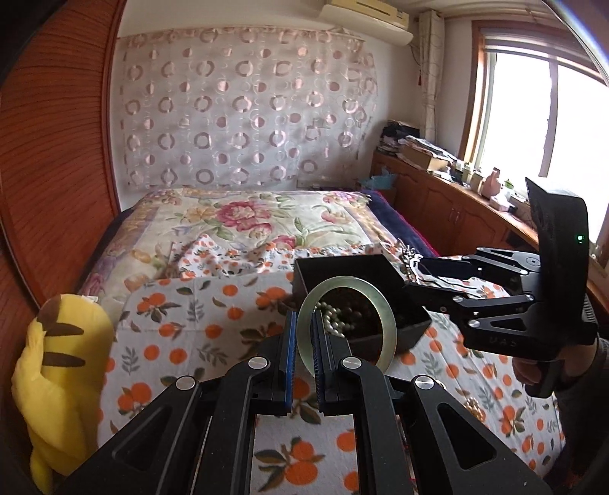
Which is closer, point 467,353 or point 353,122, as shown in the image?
point 467,353

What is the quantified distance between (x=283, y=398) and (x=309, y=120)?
83.20 inches

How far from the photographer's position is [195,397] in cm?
5.9

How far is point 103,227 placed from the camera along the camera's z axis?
30.74 inches

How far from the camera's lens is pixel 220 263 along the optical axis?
2.421 feet

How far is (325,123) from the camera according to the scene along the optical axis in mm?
1816

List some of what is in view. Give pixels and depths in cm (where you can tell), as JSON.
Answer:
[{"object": "yellow plush toy", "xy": [57, 361]}, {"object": "pale green jade bangle", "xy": [386, 324]}, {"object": "wooden cabinet", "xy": [437, 205], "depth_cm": 146.9}, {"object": "black box", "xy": [342, 262], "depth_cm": 30.2}]

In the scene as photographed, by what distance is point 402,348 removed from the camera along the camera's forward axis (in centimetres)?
23.6

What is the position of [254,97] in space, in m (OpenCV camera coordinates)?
(-0.405, -1.312, 1.539)

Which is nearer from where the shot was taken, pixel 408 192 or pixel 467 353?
pixel 467 353

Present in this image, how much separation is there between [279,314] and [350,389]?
220 mm

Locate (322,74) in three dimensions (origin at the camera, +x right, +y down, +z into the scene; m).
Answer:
(0.157, -1.574, 1.531)

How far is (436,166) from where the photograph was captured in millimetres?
1509

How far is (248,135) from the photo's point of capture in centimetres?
172.7

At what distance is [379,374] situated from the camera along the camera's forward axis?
0.232 ft

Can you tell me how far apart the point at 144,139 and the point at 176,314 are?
1.978 m

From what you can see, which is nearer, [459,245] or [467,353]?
[467,353]

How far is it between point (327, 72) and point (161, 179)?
5.594 ft
